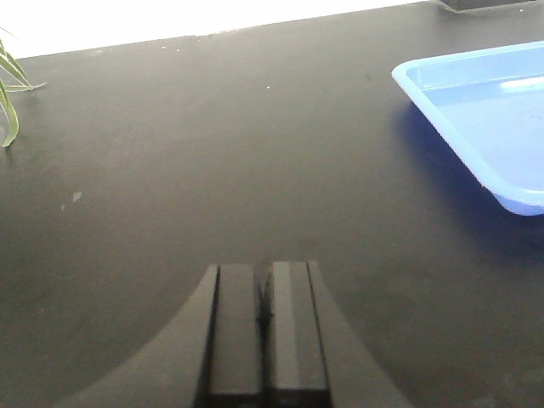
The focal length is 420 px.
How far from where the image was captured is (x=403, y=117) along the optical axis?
0.421 meters

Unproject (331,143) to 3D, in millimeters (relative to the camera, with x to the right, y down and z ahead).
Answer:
(66, -41, 402)

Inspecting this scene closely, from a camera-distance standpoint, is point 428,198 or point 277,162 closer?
point 428,198

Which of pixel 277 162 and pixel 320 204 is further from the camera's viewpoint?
pixel 277 162

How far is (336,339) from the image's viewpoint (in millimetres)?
82

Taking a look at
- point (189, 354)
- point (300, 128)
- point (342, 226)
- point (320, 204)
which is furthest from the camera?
point (300, 128)

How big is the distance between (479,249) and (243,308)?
231 millimetres

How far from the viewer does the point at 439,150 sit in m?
0.367

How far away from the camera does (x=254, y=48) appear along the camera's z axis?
0.650 m

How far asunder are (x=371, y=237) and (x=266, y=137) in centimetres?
17.4

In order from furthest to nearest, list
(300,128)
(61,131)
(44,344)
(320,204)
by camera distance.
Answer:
(61,131) → (300,128) → (320,204) → (44,344)

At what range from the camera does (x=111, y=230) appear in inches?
13.28

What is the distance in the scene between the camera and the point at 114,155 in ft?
1.431

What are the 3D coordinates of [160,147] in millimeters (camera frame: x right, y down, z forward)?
(-106, -40, 438)

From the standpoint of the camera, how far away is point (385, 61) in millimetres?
548

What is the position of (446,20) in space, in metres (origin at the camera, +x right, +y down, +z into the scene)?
(0.282, -0.253, 0.648)

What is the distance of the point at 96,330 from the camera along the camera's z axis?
0.259 m

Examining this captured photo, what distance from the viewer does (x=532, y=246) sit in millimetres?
270

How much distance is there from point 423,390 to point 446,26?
572 mm

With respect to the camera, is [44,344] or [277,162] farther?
[277,162]

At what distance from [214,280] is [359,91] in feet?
1.383

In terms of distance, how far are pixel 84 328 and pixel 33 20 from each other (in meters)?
0.684

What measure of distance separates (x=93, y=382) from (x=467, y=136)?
35.0 centimetres
